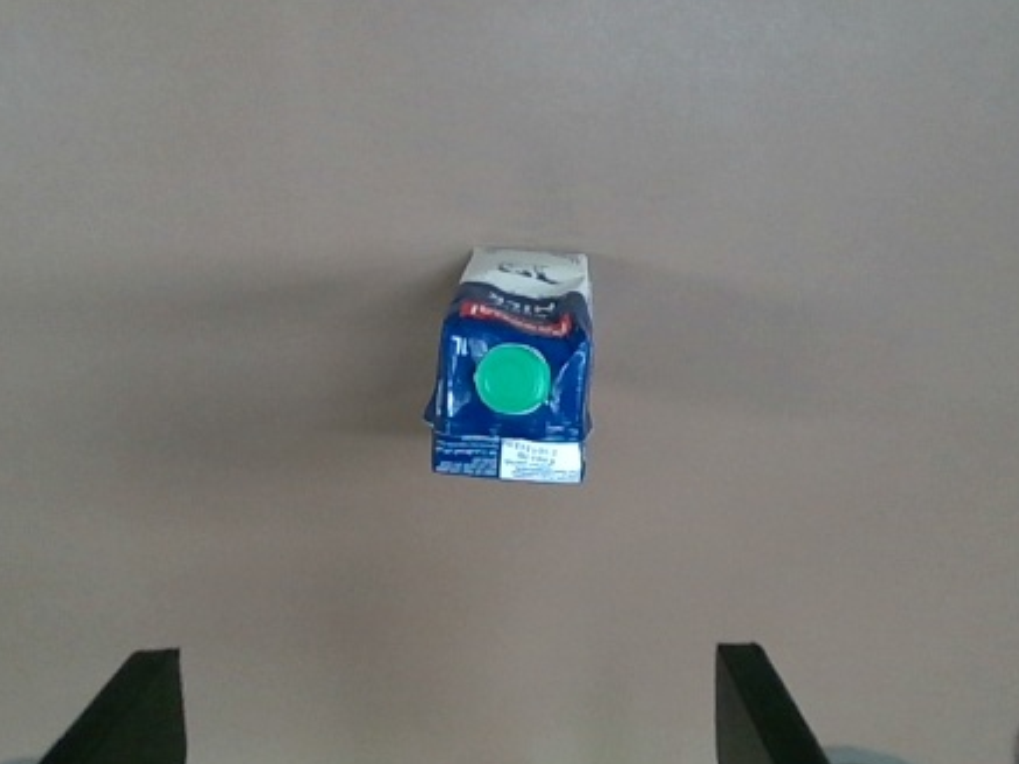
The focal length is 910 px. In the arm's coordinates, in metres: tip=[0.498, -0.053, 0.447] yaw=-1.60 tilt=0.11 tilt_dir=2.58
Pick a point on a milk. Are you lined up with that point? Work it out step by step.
Milk: at (514, 378)
Spot straight below the gripper: (509, 350)
Gap right in the image ≈ 0.002 m
Gap up in the image ≈ -0.012 m
Image right, in the arm's axes = (cos(yaw), sin(yaw)) = (cos(-1.60), sin(-1.60)) = (-0.029, -1.000)
Image up, in the arm's axes = (-sin(yaw), cos(yaw)) = (1.000, -0.029)
Move = gap right × image right + gap up × image up = 0.002 × (-0.029, -1.000) + (-0.012) × (1.000, -0.029) = (-0.012, -0.002) m
Goal = tip + move = (0.498, -0.053) + (-0.012, -0.002) = (0.486, -0.055) m
Distance to move = √((-0.012)² + (-0.002)²) = 0.012 m
Lined up (within 0.02 m)? 0.012 < 0.02, so yes
